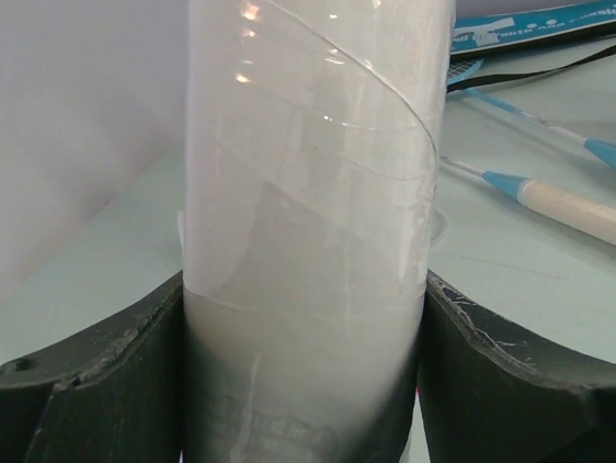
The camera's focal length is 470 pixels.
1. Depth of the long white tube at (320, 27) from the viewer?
0.079 metres.
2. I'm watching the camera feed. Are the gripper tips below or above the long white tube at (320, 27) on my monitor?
Below.
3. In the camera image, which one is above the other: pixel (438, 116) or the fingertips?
Pixel (438, 116).
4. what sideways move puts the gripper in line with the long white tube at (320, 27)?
Right: 0.003 metres.
